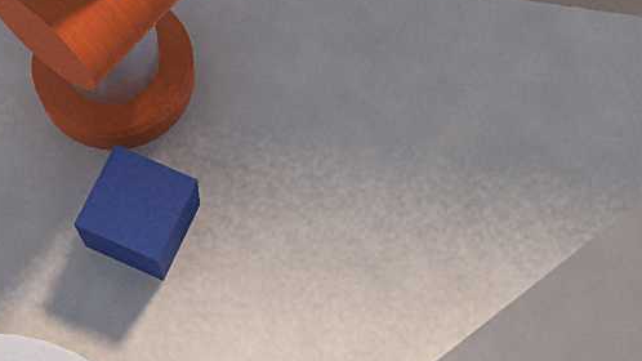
How far apart are the block at x=138, y=212 and the spot at x=111, y=134 in real space, point to point, in centimetres?
=> approx 7.4 centimetres
closest to cam between the spot at x=429, y=58 and the block at x=138, y=212?
=> Going with the block at x=138, y=212.
Measure the straight-line distance from the spot at x=154, y=288 to the spot at x=540, y=266. I need it in centimetres.
=> My estimate is 27.6 centimetres.
camera to the spot at x=183, y=93 distance pls
I need it in centimetres.
=> Looks like 76.9 centimetres.
Please tell me the depth of the spot at x=154, y=288 as seen from the camera. I need it in centimetres.
=> About 75.8 centimetres from the camera.
i need the depth for the spot at x=605, y=195
I need it in centimetres.
=> Somewhere near 80.5 centimetres.
Measure how far the spot at x=183, y=93 and the spot at x=429, y=58 are from each other. I need it in centimetres.
=> Around 19.3 centimetres, point to point.
